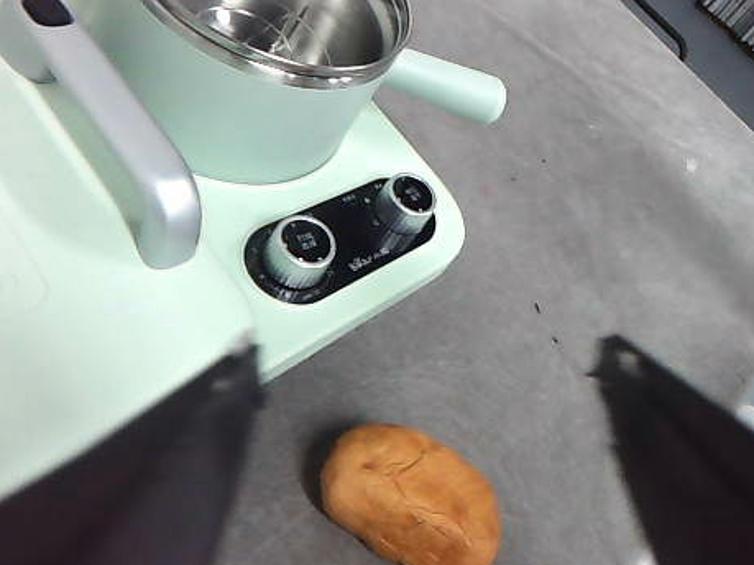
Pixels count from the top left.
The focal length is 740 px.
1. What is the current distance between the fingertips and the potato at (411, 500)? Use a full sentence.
The gap between the jaw tips and the potato at (411, 500) is about 25.7 cm.
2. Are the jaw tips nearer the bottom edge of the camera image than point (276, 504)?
No.
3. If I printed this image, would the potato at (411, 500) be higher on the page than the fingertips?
No.
